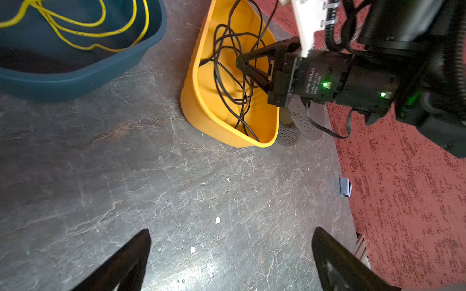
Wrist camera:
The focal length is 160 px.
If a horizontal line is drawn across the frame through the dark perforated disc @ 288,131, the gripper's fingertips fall below it.
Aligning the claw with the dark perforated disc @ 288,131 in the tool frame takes 16 cm to the right and 8 cm down.
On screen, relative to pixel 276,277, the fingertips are higher.
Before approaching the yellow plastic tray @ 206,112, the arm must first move 3 cm to the left and 3 cm up.
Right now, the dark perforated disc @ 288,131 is 38 cm from the gripper tips.
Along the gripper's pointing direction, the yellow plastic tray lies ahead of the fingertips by 12 cm.
